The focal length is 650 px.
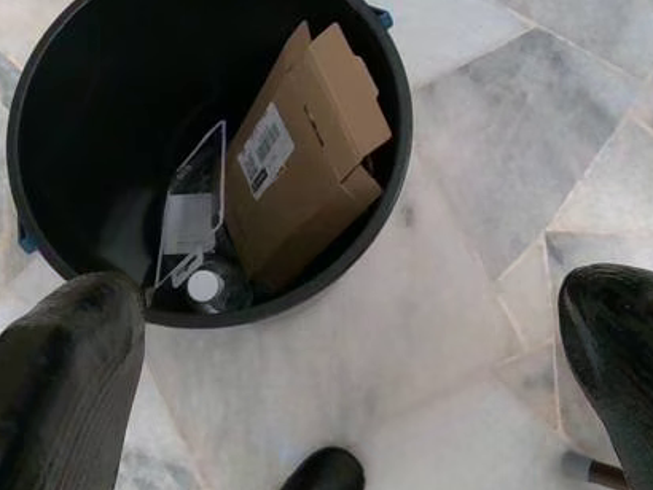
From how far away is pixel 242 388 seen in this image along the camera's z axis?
2.296ft

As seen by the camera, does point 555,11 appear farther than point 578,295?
Yes

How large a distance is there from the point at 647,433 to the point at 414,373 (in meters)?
0.630

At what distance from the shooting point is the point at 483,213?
2.442 ft

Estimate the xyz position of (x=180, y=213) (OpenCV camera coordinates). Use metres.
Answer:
(-0.170, -0.036, 0.736)

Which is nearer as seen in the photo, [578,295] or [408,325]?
[578,295]

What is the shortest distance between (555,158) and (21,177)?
0.572m

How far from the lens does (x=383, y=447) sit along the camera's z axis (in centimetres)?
68.8

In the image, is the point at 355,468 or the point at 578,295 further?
the point at 355,468

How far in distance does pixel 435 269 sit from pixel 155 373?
0.331 m

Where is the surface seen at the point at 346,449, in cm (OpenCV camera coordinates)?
(1.9, 21.6, 68.7)

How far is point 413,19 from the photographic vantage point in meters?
0.803

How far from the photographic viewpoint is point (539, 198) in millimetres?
750

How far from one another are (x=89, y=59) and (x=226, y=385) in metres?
0.367

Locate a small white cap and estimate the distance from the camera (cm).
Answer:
[201, 287], 59.0 cm

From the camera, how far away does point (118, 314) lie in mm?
85

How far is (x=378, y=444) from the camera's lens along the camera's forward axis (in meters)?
0.688

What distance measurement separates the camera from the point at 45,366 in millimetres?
66
